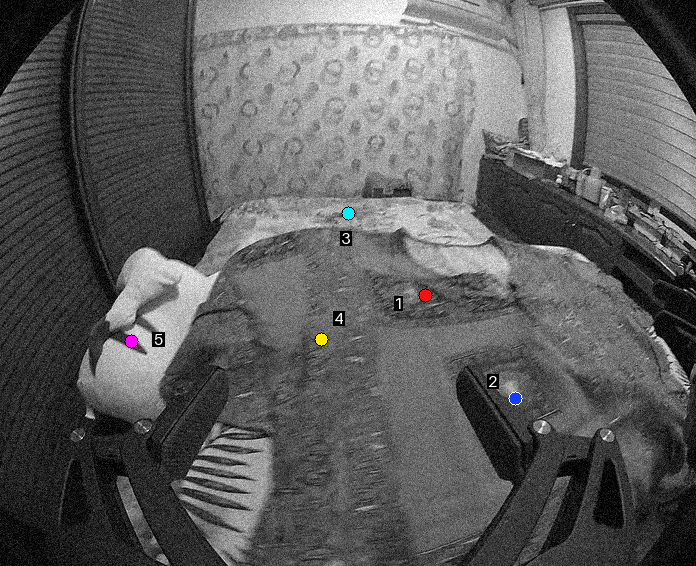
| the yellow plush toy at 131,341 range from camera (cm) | 32.6 |
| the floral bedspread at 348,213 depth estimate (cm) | 123.0 |
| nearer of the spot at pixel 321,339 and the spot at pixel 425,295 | spot at pixel 321,339 |
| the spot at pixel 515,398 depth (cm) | 18.3 |
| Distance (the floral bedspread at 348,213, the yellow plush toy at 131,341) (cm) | 105.1 |
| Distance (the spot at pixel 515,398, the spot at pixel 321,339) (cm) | 17.3 |
